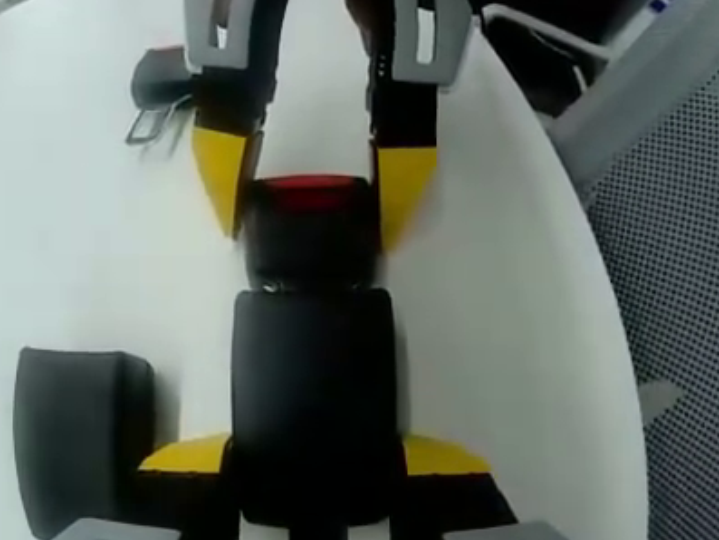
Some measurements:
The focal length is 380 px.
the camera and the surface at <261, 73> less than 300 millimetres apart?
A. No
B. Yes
B
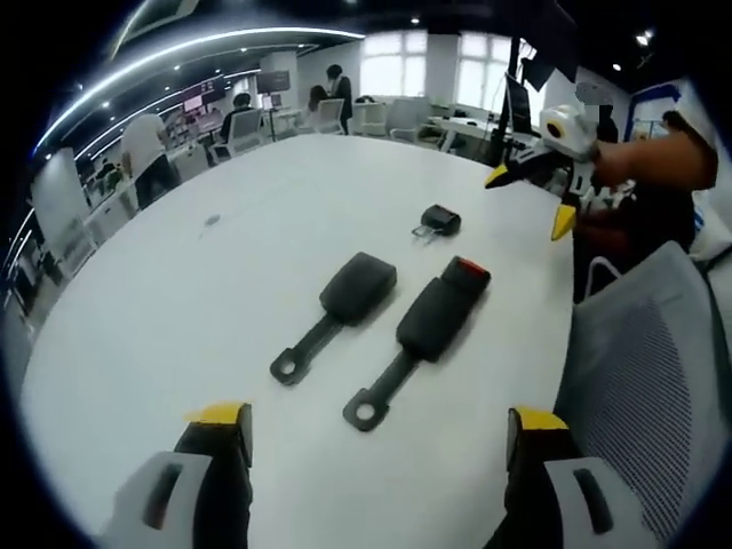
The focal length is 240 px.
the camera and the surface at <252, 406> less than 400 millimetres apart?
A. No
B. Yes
B
